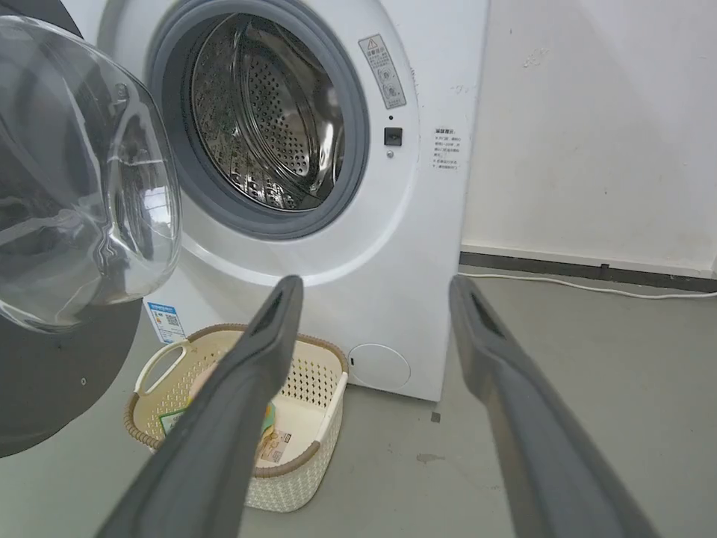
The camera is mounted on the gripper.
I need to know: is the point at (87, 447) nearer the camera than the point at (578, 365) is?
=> yes
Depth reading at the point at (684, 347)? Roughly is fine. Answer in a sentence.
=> In this image, the depth of the point at (684, 347) is roughly 30 inches.
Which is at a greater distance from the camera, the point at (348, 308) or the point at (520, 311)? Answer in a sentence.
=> In terms of distance to the camera, between the point at (348, 308) and the point at (520, 311) the larger belongs to the point at (520, 311).
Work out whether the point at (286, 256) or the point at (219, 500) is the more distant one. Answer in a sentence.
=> Comparing how far the point at (286, 256) and the point at (219, 500) are from the camera, the farther is the point at (286, 256).
